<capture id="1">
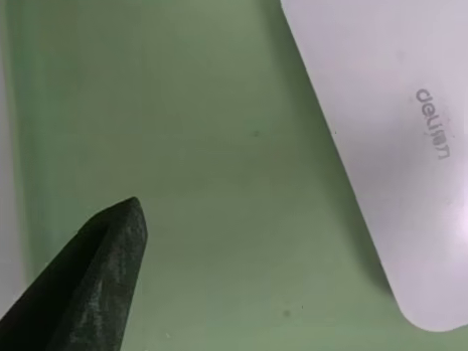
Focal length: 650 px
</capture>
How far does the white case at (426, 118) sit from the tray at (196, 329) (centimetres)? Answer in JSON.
{"estimate_cm": 11.2}
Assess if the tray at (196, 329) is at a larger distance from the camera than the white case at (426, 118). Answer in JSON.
{"estimate": true}
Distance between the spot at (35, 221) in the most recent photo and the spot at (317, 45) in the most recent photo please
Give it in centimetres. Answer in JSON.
{"estimate_cm": 12.1}
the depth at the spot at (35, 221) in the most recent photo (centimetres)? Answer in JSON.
{"estimate_cm": 25.0}
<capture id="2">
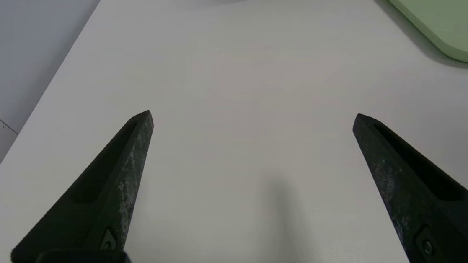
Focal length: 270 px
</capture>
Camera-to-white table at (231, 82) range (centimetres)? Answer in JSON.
{"estimate_cm": 27.1}
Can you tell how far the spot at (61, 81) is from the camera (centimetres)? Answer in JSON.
{"estimate_cm": 32.6}
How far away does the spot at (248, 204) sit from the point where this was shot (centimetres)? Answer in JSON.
{"estimate_cm": 18.4}
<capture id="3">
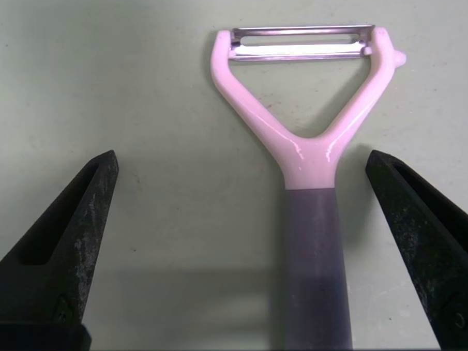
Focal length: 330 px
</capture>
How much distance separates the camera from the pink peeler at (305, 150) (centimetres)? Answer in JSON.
{"estimate_cm": 10.6}
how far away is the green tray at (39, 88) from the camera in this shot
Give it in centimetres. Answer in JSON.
{"estimate_cm": 11.3}
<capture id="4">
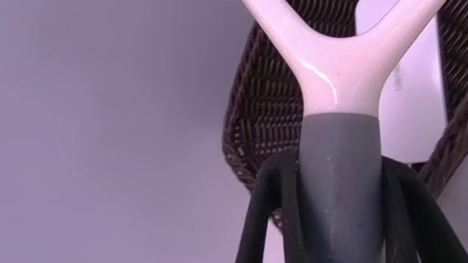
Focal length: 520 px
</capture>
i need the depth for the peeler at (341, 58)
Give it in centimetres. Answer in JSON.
{"estimate_cm": 11.9}
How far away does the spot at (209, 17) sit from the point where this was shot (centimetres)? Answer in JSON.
{"estimate_cm": 41.5}
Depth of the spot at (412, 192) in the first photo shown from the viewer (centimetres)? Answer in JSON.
{"estimate_cm": 19.8}
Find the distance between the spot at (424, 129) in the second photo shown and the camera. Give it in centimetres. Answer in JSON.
{"estimate_cm": 20.0}
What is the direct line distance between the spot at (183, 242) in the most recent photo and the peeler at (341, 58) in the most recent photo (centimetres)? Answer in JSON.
{"estimate_cm": 46.9}
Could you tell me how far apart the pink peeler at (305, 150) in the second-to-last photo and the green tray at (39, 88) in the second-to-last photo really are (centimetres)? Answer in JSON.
{"estimate_cm": 9.4}
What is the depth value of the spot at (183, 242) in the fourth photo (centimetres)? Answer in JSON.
{"estimate_cm": 56.0}
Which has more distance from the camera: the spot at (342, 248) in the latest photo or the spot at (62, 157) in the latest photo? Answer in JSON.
{"estimate": "spot at (62, 157) in the latest photo"}
